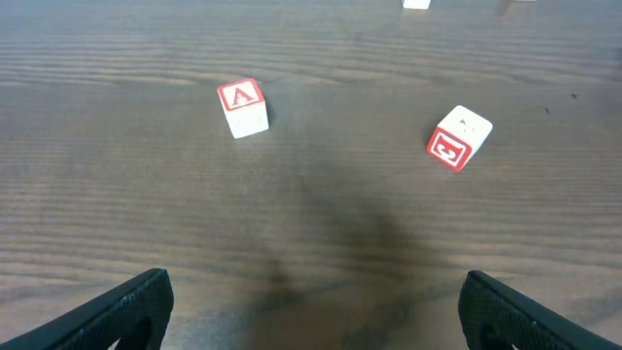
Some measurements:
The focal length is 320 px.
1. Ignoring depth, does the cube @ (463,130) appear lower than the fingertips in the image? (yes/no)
No.
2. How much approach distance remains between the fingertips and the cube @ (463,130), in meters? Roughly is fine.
0.14 meters.
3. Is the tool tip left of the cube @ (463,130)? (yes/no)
Yes.
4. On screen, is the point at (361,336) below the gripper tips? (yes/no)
Yes.
